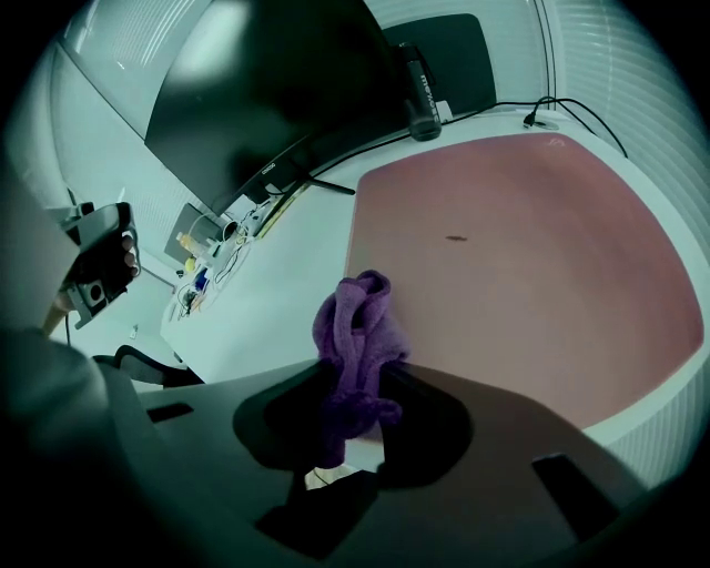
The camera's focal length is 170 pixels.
**How far away from the viewer does the surface at (x=215, y=227) sit?**
Estimated at 0.665 m.

**Can you measure the surface at (x=215, y=227) to the surface at (x=464, y=361)?**
Best guess: 0.998 m.

**Is the surface at (x=464, y=361) nearer to the camera than the surface at (x=335, y=143), or the other way round?**
That would be the surface at (x=464, y=361).

**distance from the surface at (x=440, y=362) to the surface at (x=269, y=246)?**
Approximately 0.382 m.

**Is it the case that the surface at (x=269, y=246) is closer to the camera than the surface at (x=264, y=332)? True or false?**
false

